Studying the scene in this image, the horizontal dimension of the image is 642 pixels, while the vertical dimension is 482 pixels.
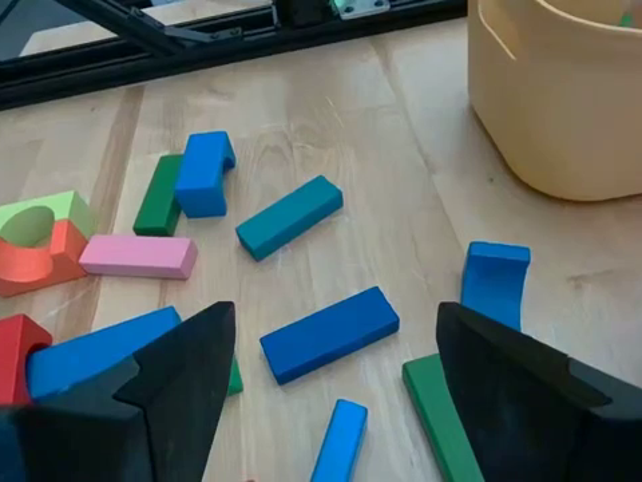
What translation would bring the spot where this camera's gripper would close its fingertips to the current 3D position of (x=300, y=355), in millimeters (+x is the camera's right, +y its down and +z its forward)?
(-15, 40, 114)

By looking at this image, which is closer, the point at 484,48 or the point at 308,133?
the point at 484,48

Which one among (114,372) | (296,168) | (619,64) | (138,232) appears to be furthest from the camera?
(296,168)

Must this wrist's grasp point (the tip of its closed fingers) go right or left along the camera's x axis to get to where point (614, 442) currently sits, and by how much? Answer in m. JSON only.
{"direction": "right", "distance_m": 0.032}

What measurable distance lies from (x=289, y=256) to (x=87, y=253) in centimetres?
13.5

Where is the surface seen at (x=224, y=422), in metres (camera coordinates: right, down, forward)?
(-0.050, 0.092, 0.218)

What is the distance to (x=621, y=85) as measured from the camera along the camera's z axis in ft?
0.660

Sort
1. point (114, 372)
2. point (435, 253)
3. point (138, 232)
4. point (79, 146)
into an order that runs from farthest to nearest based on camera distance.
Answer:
point (79, 146) → point (138, 232) → point (435, 253) → point (114, 372)

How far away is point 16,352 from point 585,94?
317mm

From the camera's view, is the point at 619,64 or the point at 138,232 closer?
the point at 619,64

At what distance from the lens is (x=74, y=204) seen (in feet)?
0.973

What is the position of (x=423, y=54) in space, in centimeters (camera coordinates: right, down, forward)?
(9.5, -17.4, 40.9)

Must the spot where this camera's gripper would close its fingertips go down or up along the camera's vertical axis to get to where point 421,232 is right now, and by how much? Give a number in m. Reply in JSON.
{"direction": "up", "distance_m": 0.024}

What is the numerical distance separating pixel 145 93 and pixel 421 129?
277 millimetres

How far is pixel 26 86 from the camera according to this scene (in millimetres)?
433

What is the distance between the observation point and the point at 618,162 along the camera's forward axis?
0.244 metres

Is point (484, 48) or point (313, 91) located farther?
point (313, 91)

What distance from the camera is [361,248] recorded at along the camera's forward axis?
10.94 inches

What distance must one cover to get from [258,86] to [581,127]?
27.8 centimetres

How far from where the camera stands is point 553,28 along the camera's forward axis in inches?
7.98

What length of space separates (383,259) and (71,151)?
301 millimetres

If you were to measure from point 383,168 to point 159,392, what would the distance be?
0.914 feet

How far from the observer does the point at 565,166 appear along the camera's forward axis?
0.255m

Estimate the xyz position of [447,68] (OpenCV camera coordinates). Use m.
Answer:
(0.111, -0.152, 0.389)

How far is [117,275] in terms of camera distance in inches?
11.18

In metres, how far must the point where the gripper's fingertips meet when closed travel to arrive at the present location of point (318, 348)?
0.121

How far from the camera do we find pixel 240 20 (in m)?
0.449
